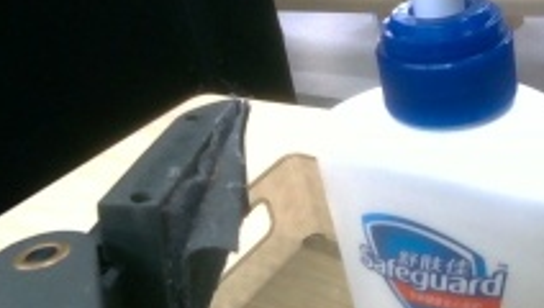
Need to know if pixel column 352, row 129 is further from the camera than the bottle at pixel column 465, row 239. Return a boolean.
True

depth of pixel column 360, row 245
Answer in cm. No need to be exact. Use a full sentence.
From the viewpoint of this photo, pixel column 360, row 245 is 18 cm away.

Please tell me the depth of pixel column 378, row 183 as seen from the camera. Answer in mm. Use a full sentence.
Seen from the camera, pixel column 378, row 183 lies at a depth of 151 mm.

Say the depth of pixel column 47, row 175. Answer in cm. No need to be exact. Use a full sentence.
Measured from the camera, pixel column 47, row 175 is 152 cm away.

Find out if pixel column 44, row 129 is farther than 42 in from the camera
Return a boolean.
True

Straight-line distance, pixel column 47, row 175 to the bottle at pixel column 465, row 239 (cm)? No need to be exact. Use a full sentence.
The actual distance between pixel column 47, row 175 and the bottle at pixel column 465, row 239 is close to 151 cm.

